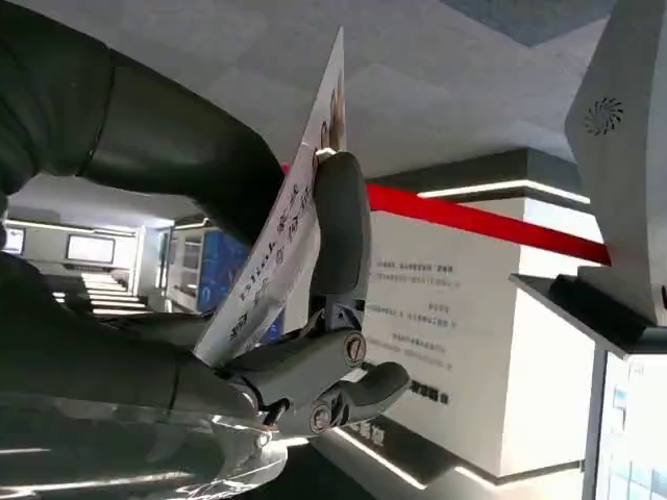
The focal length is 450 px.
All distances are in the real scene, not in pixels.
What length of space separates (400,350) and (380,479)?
1.042 m

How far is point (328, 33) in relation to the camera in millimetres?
1799

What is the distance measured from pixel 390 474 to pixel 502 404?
3.926 feet

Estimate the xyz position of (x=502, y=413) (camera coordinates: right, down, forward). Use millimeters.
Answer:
(1028, 993, 2749)

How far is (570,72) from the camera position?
6.329 ft

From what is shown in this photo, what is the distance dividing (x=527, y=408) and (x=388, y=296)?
4.195 feet

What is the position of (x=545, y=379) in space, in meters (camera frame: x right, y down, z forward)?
(1.385, 0.850, 2.965)

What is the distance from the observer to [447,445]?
3033mm

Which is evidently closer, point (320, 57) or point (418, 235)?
point (320, 57)

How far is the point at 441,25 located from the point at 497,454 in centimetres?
240.8

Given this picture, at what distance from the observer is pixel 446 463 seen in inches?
119.89

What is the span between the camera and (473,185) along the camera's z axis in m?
3.178

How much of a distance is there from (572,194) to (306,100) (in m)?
1.925

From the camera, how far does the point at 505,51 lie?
1808mm

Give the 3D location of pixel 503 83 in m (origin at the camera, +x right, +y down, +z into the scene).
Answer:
(0.774, -0.757, 2.071)

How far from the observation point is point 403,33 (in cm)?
175.3

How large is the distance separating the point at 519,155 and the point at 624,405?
1902 millimetres

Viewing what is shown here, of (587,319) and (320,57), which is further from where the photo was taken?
(320,57)

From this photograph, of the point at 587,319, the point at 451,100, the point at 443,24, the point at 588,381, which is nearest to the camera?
the point at 587,319

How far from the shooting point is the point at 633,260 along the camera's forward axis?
97.7 cm

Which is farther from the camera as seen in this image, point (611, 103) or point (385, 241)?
point (385, 241)

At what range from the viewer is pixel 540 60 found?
1.845m

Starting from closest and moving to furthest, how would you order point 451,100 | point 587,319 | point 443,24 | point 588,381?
1. point 587,319
2. point 443,24
3. point 451,100
4. point 588,381
